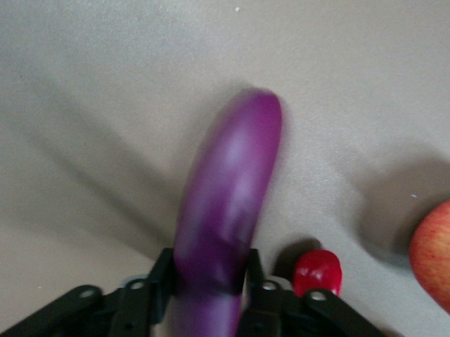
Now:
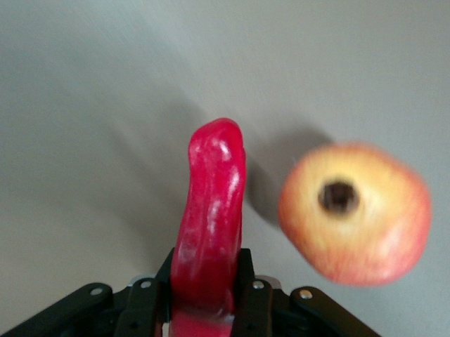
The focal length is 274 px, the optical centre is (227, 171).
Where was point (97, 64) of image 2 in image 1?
[190, 99]
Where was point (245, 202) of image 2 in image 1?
[355, 244]
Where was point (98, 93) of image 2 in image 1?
[191, 132]
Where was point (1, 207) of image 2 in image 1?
[87, 262]
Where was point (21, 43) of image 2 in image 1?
[101, 79]
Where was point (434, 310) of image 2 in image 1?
out of view
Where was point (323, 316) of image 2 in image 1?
on the gripper
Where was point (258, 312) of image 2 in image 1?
on the gripper
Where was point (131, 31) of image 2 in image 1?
[231, 57]
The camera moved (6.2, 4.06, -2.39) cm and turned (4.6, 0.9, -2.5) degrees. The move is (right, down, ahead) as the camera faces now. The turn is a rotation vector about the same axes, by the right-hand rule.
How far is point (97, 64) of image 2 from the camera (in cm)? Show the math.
Same point in image 1: (190, 99)
Lens distortion: small
With the camera's turn undone = (190, 99) rotated by (-4.6, -0.9, 2.5) degrees = (189, 120)
Disparity in x = 189 - 97 = 92 px
Pixels from centre = 189 - 227 = -38 px
Depth = (focal length · move right - pixels from centre · move ahead) / disparity = (274 · 6.2 - (-38) · (-2.39)) / 92 = (1698.8 - 90.82) / 92 = 1607.98 / 92 = 17.5 cm
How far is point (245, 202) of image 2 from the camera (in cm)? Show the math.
Same point in image 1: (355, 244)
Lens distortion: small
With the camera's turn undone = (355, 244) rotated by (-4.6, -0.9, 2.5) degrees = (349, 273)
Disparity in x = 349 - 245 = 104 px
Pixels from centre = 349 - 227 = 122 px
Depth = (focal length · move right - pixels from centre · move ahead) / disparity = (274 · 6.2 - 122 · (-2.39)) / 104 = (1698.8 - (-291.58)) / 104 = 1990.38 / 104 = 19.1 cm
